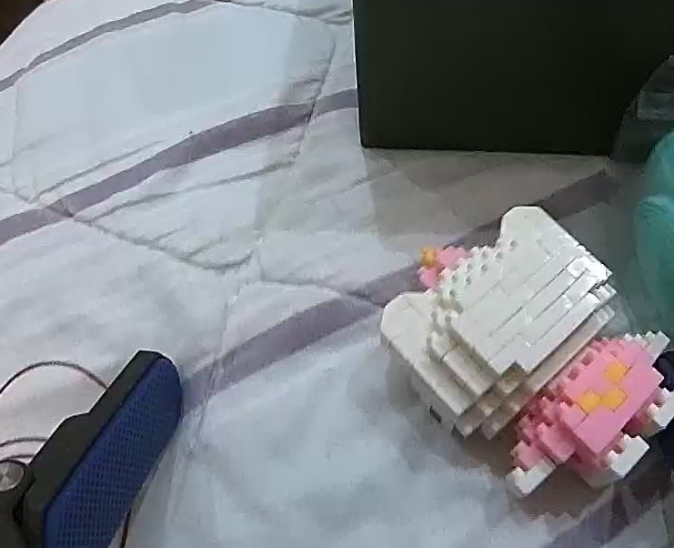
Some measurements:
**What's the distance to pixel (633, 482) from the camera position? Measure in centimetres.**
9.7cm

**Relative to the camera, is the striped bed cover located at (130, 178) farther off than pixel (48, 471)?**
yes

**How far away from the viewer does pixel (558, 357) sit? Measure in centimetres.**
9.0cm

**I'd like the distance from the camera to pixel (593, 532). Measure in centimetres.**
9.3cm

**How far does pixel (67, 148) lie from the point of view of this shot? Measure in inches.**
5.8in

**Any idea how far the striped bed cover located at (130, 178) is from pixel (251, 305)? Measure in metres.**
0.051m

